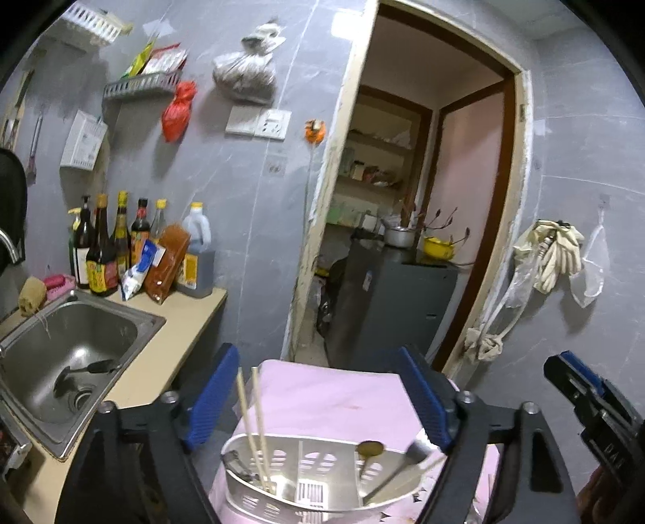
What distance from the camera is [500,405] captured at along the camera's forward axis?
70.6 cm

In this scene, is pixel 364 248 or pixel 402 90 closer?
pixel 364 248

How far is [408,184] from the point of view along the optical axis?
6.089 feet

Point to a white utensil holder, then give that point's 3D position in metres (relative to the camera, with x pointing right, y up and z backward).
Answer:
[306, 488], at (-0.015, -0.257, -0.229)

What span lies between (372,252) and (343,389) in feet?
3.013

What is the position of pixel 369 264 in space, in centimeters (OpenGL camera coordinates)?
(25.9, 8.6, -126.4)

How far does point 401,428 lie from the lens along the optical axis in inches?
14.65

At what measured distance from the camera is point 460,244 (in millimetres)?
1268

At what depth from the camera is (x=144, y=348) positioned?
39.0 cm

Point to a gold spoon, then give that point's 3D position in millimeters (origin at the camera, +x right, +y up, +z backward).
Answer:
(370, 450), at (50, -165, -198)

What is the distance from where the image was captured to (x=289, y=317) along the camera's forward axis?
30.85 inches

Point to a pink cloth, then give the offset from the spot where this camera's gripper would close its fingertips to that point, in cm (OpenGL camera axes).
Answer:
(335, 399), offset (3.0, -17.6, -27.8)

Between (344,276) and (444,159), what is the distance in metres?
1.168

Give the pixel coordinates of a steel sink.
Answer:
(69, 355)

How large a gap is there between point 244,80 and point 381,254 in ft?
3.199

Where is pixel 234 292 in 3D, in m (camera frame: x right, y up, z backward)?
(-0.261, -0.036, -0.738)

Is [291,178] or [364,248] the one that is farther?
[364,248]

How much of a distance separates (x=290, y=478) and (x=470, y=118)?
1.911 meters

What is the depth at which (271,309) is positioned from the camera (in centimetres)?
76.8

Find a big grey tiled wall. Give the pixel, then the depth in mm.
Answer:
(250, 210), 660 mm

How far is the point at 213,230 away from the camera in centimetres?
66.8

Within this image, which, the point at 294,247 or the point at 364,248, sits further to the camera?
the point at 364,248
